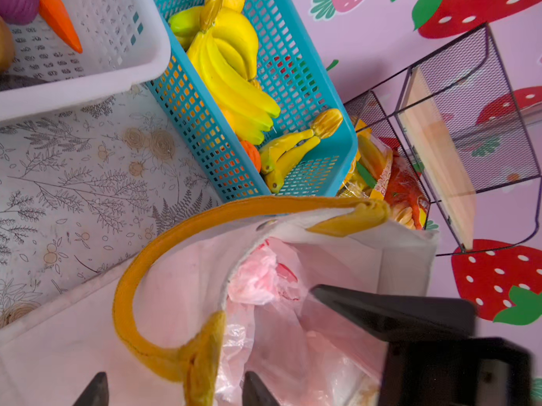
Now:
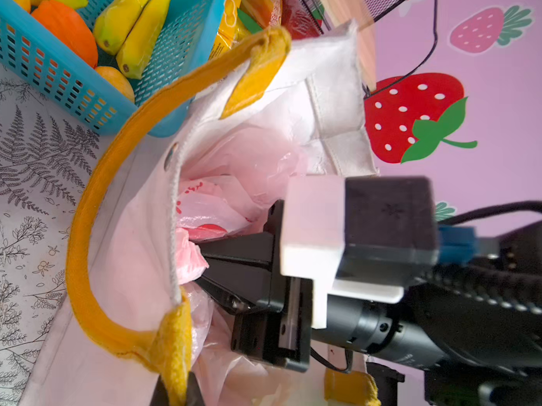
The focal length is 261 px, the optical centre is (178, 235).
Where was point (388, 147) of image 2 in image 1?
[479, 301]
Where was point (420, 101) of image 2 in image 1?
[520, 269]
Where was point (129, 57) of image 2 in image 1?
[277, 178]
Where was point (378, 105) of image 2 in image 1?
[472, 260]
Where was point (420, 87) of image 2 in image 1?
[521, 257]
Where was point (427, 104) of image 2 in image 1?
[528, 275]
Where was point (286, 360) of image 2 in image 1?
moved
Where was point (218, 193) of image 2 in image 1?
hidden
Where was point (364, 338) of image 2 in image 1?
moved
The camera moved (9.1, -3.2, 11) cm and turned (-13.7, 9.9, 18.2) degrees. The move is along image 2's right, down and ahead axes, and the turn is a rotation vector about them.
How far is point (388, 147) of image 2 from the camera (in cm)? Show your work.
In image 1: (479, 301)
Lens distortion: small, but non-square pixels can throw off triangulation
Depth ≈ 60.0 cm
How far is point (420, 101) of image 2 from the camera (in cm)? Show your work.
In image 1: (520, 269)
Lens distortion: small, but non-square pixels can throw off triangulation
Depth ≈ 54.6 cm
